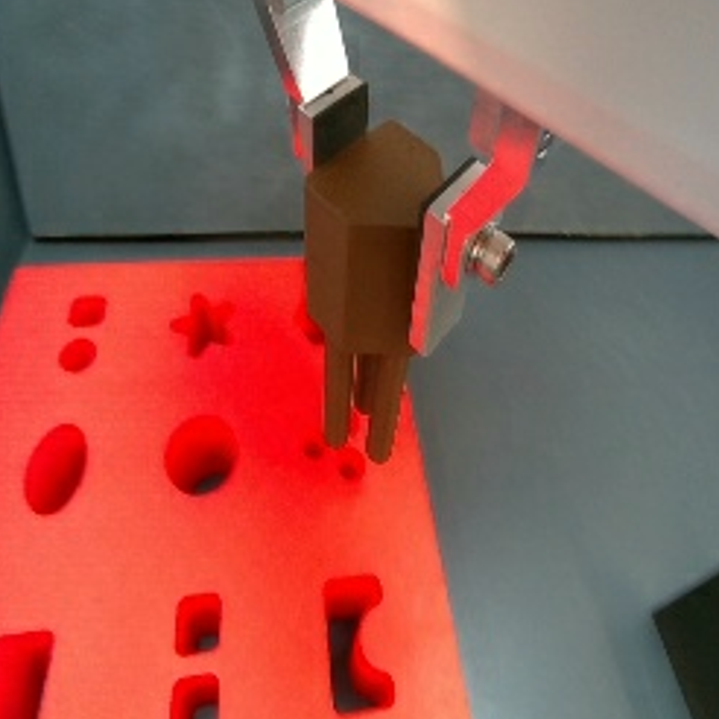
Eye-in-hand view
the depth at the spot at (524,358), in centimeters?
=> 35.2 centimeters, roughly.
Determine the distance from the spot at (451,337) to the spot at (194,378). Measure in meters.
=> I get 0.193 meters.
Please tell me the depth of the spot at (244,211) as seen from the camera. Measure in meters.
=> Approximately 0.369 meters.
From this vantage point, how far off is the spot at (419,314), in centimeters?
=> Estimated at 12.4 centimeters.
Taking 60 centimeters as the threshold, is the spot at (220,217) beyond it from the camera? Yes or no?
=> No.
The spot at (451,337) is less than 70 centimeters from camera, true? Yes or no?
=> Yes.
